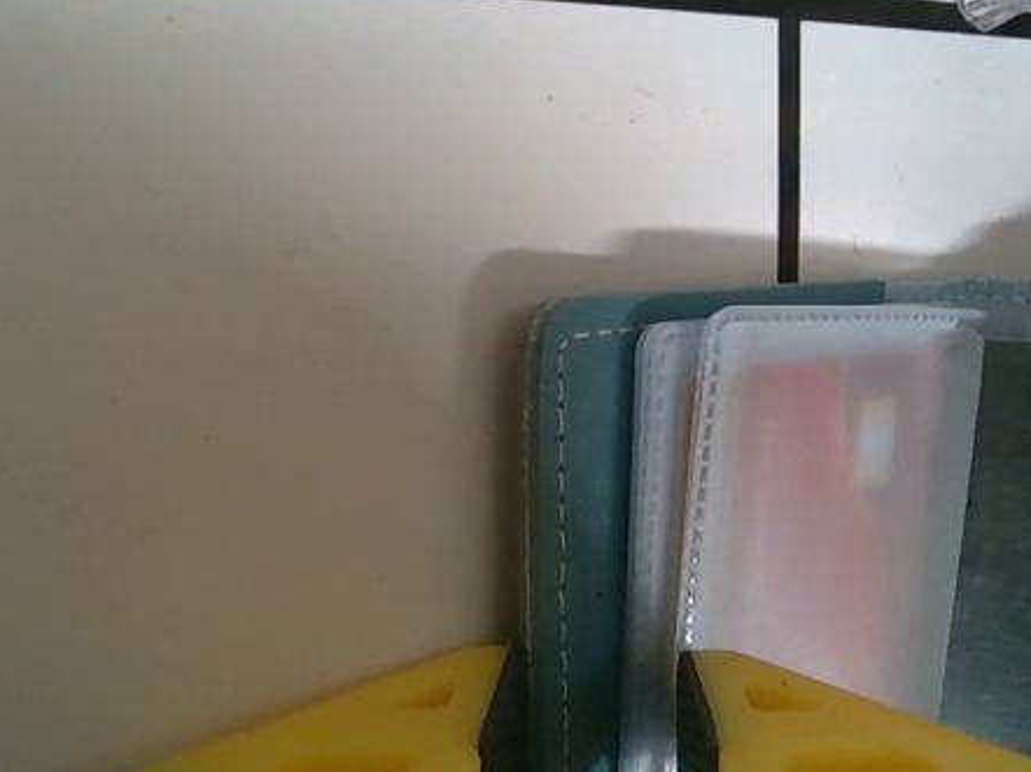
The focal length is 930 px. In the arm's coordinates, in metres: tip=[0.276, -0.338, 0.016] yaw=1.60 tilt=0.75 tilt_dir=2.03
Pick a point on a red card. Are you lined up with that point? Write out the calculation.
Red card: pixel (838, 479)
Where the gripper would land if lowered vertically: (602, 691)
Offset right in the image ~ 0.031 m
Offset up in the image ~ 0.017 m
Image right, in the arm's axes = (cos(yaw), sin(yaw)) = (cos(1.60), sin(1.60)) = (-0.029, 1.000)
Image up, in the arm's axes = (-sin(yaw), cos(yaw)) = (-1.000, -0.029)
Move = offset right * image right + offset up * image up = 0.031 * (-0.029, 1.000) + 0.017 * (-1.000, -0.029) = (-0.018, 0.031) m
Target = tip + move = (0.276, -0.338) + (-0.018, 0.031) = (0.258, -0.307) m
Distance to move = sqrt((-0.018)**2 + 0.031**2) = 0.036 m
Lined up (within 0.02 m)? 0.036 >= 0.02, so no
